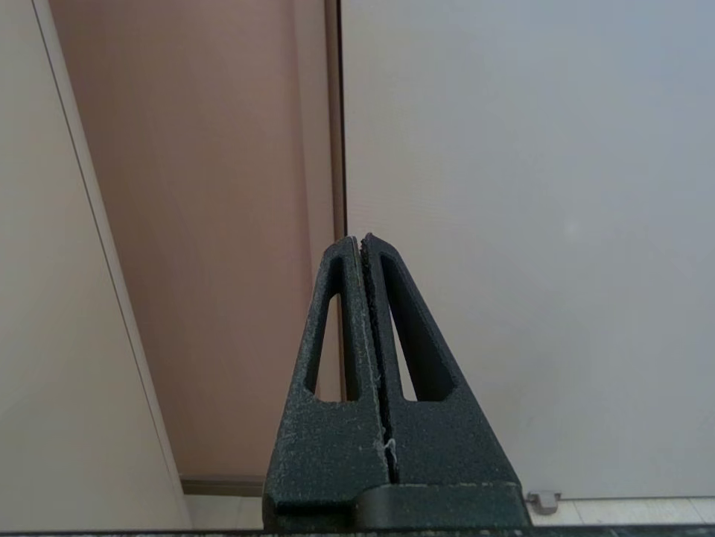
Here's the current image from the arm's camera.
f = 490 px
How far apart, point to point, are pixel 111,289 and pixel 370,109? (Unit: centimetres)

Just about 35.5 cm.

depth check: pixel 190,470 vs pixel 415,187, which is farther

That would be pixel 190,470.

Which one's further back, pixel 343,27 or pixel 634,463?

My answer is pixel 634,463.

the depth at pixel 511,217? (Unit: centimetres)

Depth: 60.8 cm.

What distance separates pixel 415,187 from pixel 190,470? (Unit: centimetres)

It comes to 64.6 cm.

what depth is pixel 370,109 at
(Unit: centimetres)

Approximately 54.8 cm.

